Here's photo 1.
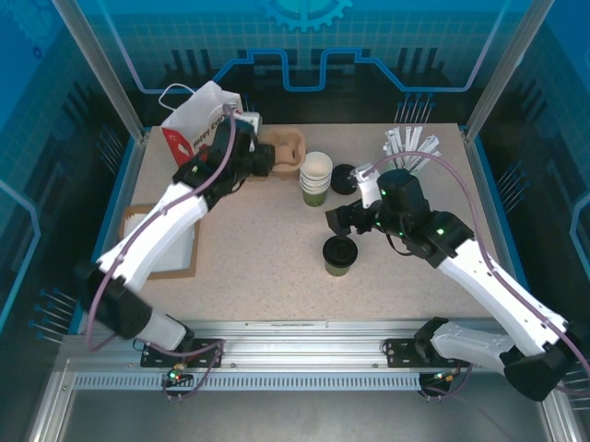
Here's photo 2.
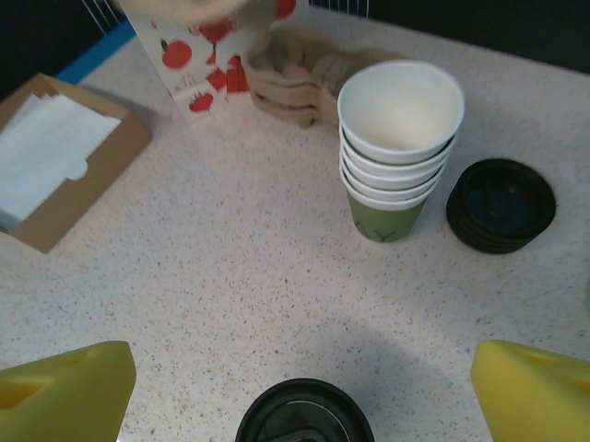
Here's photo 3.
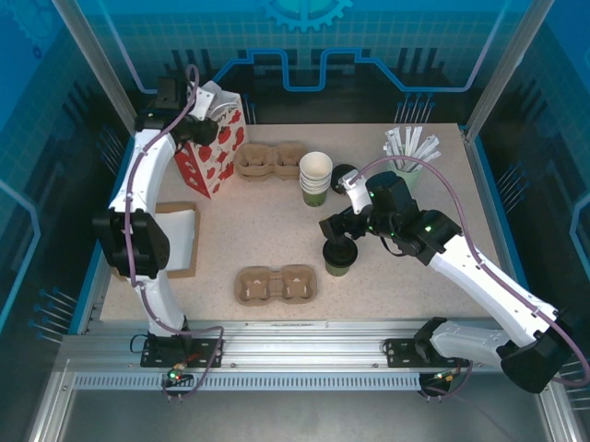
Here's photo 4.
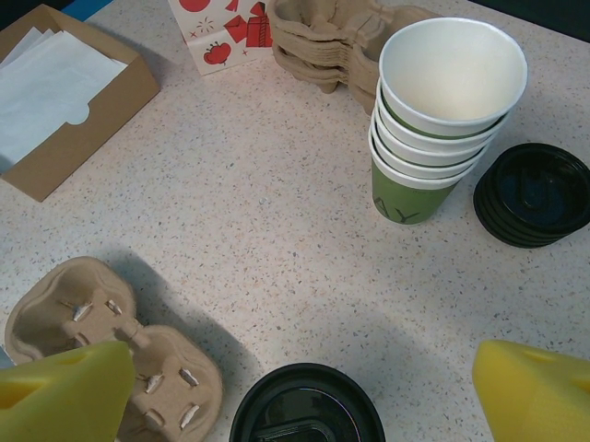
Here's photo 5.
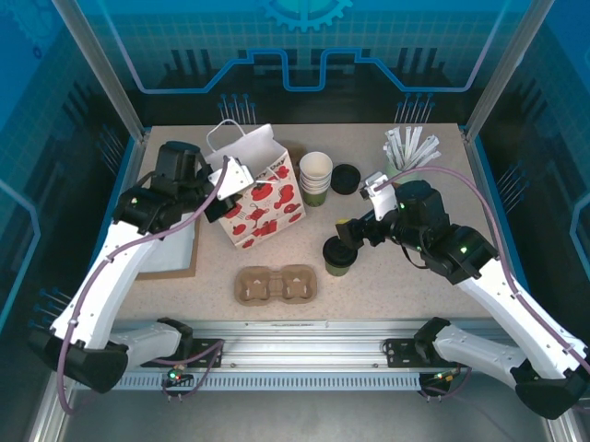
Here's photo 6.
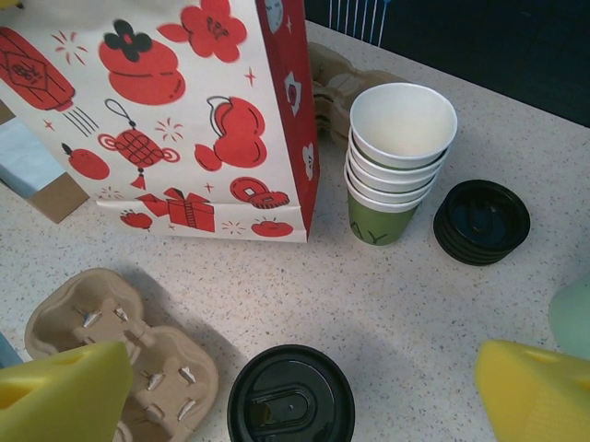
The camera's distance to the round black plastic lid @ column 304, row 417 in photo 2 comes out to 22.2cm.
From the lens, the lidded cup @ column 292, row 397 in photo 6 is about 24.5cm away.
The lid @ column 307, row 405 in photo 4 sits 20.2cm from the camera.
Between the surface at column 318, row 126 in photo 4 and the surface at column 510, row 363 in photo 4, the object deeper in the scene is the surface at column 318, row 126 in photo 4.
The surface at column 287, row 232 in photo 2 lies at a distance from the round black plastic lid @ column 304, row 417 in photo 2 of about 22.9cm.
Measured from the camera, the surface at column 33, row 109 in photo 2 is 56.1cm away.
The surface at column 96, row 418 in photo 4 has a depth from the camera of 7.9cm.
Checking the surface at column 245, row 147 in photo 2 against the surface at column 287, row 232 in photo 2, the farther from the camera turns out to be the surface at column 245, row 147 in photo 2.
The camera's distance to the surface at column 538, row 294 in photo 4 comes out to 32.9cm.
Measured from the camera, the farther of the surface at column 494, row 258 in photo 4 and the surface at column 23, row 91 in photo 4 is the surface at column 23, row 91 in photo 4.
